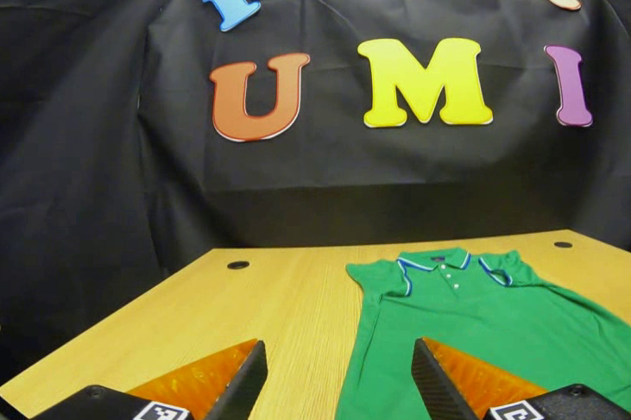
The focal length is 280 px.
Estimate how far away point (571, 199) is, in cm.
63.6
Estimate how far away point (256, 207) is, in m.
0.707
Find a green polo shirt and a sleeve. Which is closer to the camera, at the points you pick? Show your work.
Green polo shirt: pixel (464, 298), depth ≈ 38.5 cm
Sleeve: pixel (380, 277), depth ≈ 49.1 cm
Compare the depths: 38.5 < 49.1
Answer: green polo shirt
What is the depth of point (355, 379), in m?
0.243
